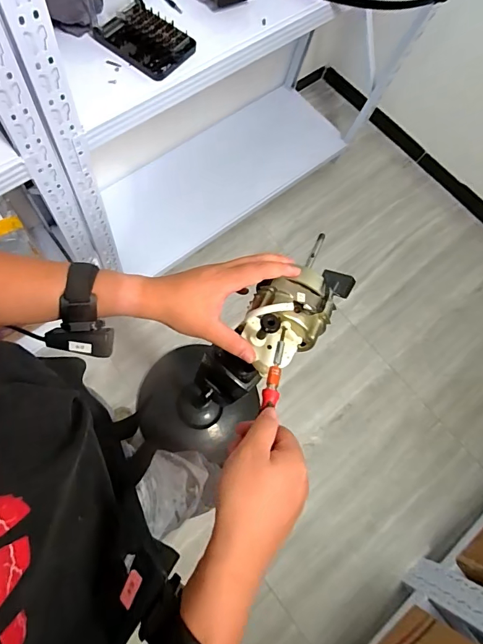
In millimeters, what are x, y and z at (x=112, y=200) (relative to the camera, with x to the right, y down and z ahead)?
(-490, -463, 1396)

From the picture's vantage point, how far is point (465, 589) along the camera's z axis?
3.956 ft

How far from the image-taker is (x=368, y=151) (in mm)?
1866

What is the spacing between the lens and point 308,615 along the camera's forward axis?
51.75 inches

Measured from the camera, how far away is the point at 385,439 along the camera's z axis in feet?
4.93

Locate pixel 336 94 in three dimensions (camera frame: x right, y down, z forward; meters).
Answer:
(0.458, -1.133, 1.928)

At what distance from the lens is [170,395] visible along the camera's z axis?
151.4 cm

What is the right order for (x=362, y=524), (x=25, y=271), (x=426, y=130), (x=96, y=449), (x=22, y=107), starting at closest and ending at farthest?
(x=25, y=271) < (x=96, y=449) < (x=22, y=107) < (x=362, y=524) < (x=426, y=130)

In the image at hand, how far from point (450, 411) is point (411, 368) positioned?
0.20 meters

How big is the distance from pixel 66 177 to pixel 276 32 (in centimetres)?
49.7

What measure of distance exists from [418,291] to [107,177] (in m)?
1.30

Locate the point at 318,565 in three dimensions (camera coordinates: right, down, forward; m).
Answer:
(0.224, 0.748, 1.370)

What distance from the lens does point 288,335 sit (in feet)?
1.43

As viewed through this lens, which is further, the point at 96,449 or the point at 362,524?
the point at 362,524

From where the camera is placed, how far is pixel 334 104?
1934mm

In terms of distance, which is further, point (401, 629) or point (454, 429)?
point (454, 429)

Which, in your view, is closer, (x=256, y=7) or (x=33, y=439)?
(x=33, y=439)

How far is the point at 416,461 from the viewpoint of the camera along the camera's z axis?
1.50m

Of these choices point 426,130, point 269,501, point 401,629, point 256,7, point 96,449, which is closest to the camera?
point 269,501

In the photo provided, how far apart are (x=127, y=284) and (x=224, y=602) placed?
267 mm

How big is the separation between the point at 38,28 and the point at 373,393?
4.757 ft

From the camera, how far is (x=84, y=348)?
1.355 feet

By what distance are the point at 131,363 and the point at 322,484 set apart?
76.0 cm
